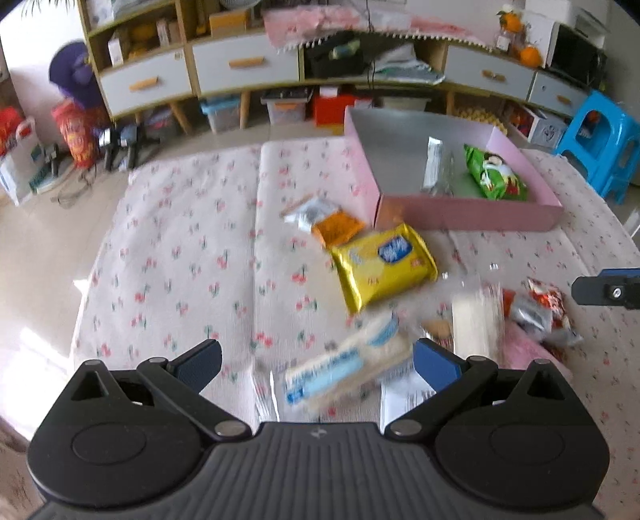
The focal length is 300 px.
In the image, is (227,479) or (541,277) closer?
(227,479)

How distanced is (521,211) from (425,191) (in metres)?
0.117

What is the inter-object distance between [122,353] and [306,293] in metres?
0.171

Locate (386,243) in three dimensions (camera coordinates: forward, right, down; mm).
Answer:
(248, 59, -24)

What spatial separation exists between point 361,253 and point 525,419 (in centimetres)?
19.8

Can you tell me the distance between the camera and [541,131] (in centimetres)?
101.8

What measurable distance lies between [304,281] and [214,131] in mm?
1059

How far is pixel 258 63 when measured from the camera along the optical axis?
811 mm

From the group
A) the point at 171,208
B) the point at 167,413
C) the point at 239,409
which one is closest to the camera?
the point at 167,413

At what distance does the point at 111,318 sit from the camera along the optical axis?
9.03 inches

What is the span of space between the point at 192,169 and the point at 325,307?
0.876 feet

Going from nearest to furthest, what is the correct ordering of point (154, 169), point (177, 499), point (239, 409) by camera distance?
point (177, 499)
point (239, 409)
point (154, 169)

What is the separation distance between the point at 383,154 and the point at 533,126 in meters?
1.278

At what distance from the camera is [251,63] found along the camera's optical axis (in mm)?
809

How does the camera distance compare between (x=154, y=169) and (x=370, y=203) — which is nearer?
(x=370, y=203)

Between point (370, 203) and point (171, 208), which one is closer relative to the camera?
point (370, 203)

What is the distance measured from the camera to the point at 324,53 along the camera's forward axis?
0.802m

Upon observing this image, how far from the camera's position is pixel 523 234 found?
11.51 inches

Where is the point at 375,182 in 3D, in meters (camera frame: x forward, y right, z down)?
(0.257, 0.053, -0.081)

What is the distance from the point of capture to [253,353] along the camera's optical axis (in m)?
0.216

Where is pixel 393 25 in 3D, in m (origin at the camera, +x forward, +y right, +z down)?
(0.742, 0.267, -0.860)

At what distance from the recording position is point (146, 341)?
21.8 centimetres

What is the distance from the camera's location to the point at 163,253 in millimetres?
274
